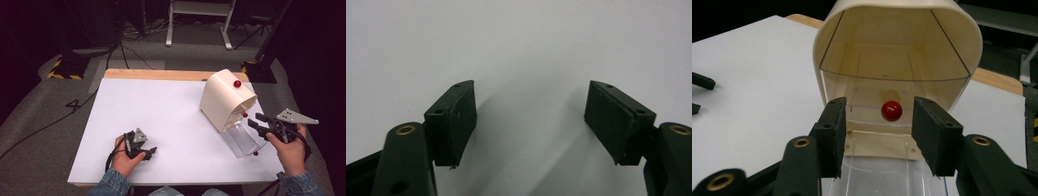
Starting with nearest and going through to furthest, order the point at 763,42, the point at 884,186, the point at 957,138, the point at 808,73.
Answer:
the point at 957,138 → the point at 884,186 → the point at 808,73 → the point at 763,42

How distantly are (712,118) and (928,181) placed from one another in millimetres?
368

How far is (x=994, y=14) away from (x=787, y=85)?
2138 mm

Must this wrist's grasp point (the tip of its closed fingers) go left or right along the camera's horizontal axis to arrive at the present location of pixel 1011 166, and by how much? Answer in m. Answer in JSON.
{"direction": "right", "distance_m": 0.038}

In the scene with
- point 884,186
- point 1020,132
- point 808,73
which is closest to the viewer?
point 884,186

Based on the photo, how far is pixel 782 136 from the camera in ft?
0.934

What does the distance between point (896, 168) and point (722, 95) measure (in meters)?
0.358

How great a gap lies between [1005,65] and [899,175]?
2060 millimetres

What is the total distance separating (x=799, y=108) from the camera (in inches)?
12.96

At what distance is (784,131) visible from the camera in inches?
11.54

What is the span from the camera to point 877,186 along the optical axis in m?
0.234

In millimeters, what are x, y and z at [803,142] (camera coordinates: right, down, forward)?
(-24, 17, 69)

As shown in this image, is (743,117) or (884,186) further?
(743,117)

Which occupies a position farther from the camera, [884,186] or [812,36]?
[812,36]

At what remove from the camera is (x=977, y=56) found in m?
0.141

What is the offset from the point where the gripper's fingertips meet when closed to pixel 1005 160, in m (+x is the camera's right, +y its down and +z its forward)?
(0.038, 0.014, -0.054)

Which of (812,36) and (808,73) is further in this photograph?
(812,36)

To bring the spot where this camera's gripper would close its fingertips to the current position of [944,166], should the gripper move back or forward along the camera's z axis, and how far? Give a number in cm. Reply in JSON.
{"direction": "back", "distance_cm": 3.7}

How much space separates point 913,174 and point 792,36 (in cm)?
49.2

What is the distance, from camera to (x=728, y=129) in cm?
29.3

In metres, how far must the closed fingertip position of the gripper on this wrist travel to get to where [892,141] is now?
0.168

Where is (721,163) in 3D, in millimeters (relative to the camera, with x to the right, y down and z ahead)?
(-204, 94, 252)

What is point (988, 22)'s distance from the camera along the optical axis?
1.593 meters

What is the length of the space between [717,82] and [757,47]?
0.509 ft

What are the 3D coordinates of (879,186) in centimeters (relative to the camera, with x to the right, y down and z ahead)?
(1.9, 11.7, 23.4)

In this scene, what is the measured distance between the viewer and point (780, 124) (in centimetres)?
30.2

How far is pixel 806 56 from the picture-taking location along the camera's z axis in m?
0.452
